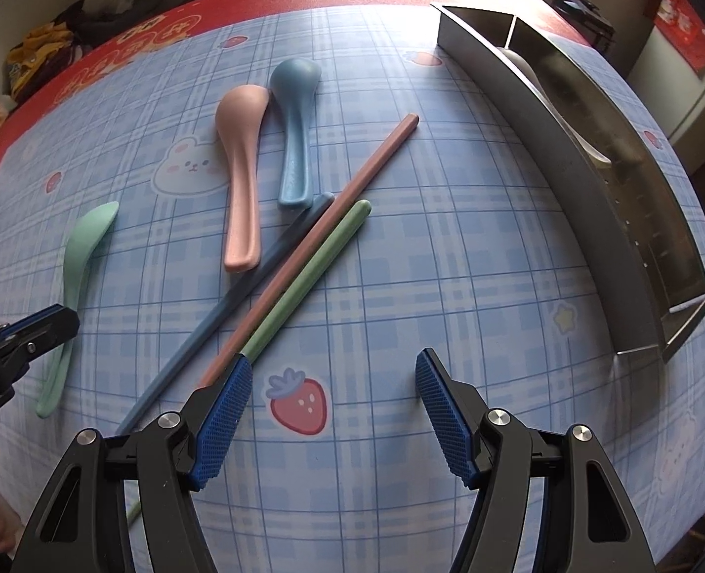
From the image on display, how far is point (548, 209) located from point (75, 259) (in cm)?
27.4

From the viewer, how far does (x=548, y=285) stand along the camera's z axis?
131 millimetres

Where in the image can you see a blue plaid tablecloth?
(435, 254)

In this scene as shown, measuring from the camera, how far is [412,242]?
0.14m

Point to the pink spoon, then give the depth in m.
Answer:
[240,170], 0.145 m

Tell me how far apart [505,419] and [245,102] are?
19.8 cm

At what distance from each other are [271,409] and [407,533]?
0.08 m

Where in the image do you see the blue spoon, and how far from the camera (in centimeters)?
(295,125), 15.4 centimeters

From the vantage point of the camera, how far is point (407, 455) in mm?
112

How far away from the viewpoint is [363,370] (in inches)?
4.83

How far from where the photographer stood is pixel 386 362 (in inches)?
4.86

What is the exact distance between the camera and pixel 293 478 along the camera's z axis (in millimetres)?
109

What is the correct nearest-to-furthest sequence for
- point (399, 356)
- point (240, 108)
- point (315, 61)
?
point (399, 356), point (240, 108), point (315, 61)

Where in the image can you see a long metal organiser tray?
(583, 194)

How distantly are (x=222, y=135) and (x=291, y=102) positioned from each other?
46 mm

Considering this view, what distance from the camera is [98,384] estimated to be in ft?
0.39

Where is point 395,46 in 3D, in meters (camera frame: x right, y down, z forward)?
(0.039, -0.195, 0.190)

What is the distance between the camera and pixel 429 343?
0.12 meters

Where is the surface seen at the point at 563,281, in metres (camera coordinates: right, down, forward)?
(0.110, -0.002, 0.131)

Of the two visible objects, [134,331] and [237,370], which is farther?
[134,331]

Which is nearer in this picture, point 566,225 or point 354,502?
point 354,502
